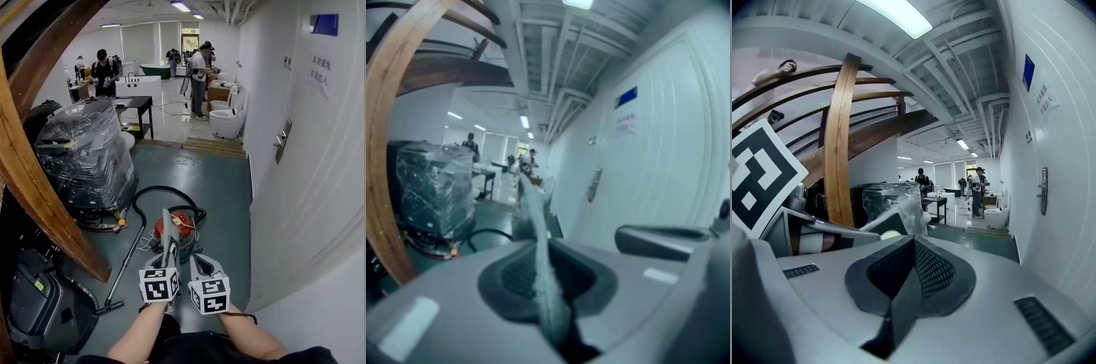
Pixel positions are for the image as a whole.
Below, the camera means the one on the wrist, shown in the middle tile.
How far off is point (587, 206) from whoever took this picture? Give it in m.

1.10

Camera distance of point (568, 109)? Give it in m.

2.24

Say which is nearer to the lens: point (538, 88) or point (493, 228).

point (493, 228)

